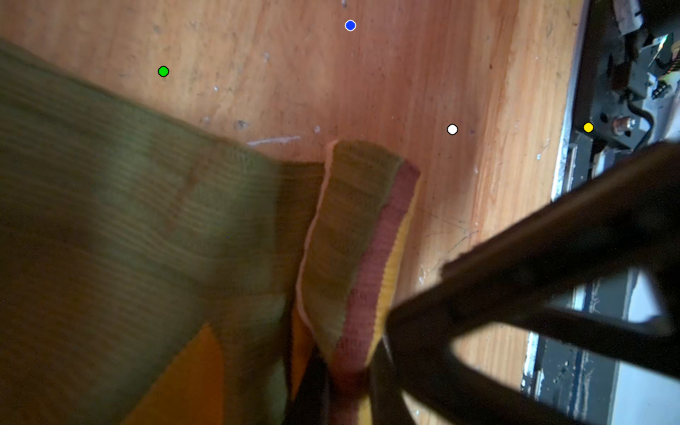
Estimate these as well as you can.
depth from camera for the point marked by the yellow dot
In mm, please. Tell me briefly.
Close to 162 millimeters.
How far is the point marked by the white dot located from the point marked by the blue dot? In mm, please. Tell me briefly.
Roughly 68 millimeters in a straight line.
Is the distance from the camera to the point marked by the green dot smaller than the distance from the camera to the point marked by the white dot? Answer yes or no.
Yes
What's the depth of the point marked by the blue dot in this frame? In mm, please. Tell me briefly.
102 millimeters or so.
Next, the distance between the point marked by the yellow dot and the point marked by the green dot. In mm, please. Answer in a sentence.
The distance is about 242 millimeters.
